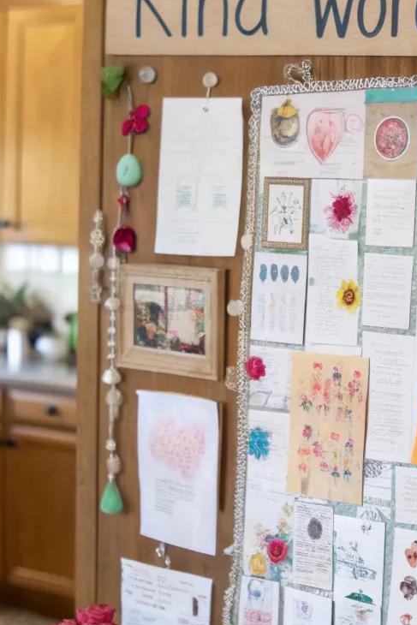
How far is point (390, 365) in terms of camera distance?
1.97 meters

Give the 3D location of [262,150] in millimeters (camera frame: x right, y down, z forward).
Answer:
(87, -261, 2123)

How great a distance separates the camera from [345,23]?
2.01 meters

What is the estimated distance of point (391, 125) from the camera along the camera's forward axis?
1.97 metres

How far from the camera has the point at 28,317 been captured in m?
5.92

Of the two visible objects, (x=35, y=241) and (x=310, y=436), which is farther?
(x=35, y=241)

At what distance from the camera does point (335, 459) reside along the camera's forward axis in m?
2.03

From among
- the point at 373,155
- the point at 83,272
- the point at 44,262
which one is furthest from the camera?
the point at 44,262

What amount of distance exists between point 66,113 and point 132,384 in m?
3.21

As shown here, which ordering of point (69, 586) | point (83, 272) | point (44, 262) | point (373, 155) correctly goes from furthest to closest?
1. point (44, 262)
2. point (69, 586)
3. point (83, 272)
4. point (373, 155)

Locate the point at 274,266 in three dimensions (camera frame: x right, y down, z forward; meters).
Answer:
(0.11, -0.07, 2.11)

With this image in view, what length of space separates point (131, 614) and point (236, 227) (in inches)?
28.4

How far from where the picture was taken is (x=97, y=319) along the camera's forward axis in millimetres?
2369

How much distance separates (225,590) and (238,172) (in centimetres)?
70

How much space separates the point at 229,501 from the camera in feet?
7.17

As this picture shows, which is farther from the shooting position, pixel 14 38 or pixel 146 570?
pixel 14 38

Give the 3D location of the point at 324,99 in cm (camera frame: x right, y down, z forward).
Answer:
(18, -33, 204)

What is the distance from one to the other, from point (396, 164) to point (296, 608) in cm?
72

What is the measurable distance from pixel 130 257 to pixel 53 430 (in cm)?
286

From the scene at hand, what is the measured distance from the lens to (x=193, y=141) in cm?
221

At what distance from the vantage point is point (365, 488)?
1997 millimetres

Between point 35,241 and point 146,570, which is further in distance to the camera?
point 35,241

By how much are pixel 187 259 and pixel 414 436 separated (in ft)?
1.74
